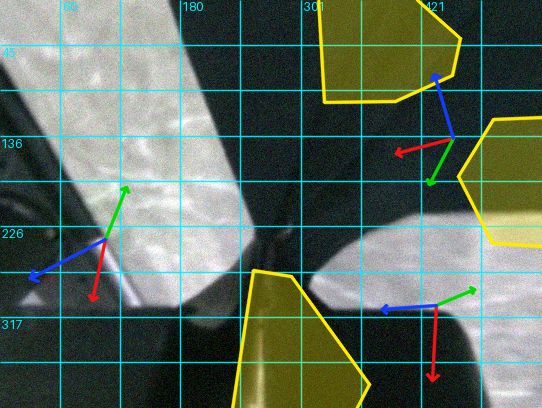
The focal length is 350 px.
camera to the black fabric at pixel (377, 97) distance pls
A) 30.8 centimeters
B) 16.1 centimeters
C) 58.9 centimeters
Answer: B
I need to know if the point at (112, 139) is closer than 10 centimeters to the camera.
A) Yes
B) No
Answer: B
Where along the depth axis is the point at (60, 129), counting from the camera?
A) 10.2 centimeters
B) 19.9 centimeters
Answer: B
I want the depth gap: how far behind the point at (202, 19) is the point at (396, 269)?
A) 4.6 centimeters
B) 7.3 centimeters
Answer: B
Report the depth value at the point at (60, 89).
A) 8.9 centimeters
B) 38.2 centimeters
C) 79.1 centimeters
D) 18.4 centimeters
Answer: D
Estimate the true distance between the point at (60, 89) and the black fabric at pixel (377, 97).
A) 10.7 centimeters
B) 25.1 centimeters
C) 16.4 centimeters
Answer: C
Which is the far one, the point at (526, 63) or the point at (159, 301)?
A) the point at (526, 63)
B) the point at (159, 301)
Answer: B
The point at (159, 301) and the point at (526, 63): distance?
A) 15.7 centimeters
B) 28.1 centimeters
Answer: B
